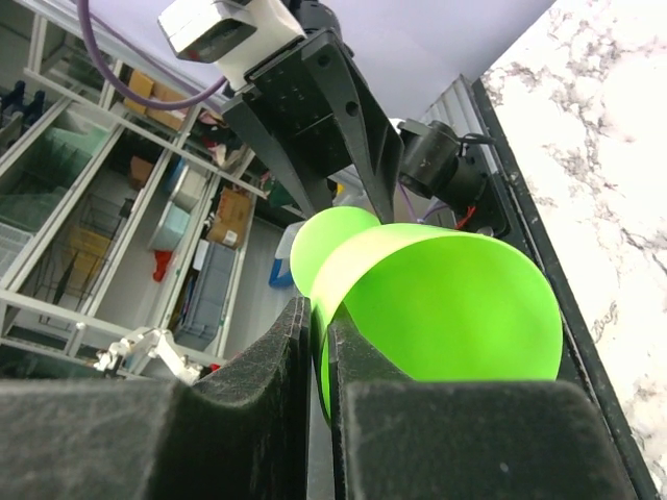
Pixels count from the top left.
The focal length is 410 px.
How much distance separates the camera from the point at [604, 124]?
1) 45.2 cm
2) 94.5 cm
1
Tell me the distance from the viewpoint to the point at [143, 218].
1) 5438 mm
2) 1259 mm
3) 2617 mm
3
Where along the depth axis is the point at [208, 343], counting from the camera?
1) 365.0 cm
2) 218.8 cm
2
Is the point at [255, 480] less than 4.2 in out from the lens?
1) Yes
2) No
1
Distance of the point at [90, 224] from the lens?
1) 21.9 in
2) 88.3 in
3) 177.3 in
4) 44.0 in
2
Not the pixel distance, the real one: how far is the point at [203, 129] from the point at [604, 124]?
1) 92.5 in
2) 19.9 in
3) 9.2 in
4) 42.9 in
1
